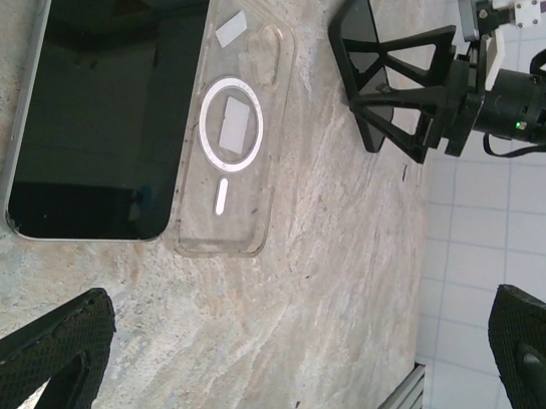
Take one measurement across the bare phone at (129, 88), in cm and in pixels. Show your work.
True size ≈ 7.0 cm
Edge pixels: (31, 69), (191, 100)
Size in pixels = √((191 − 31)² + (100 − 69)²) = 163 px
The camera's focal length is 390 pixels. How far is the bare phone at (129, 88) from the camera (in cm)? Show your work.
Distance = focal length × true size ÷ size in pixels = 390 × 7.0 ÷ 163 = 16.7 cm
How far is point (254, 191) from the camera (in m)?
0.254
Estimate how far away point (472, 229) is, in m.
0.671
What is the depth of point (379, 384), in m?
0.488
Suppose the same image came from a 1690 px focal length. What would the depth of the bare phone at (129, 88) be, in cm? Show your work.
Distance = focal length × true size ÷ size in pixels = 1690 × 7.0 ÷ 163 = 72.6 cm
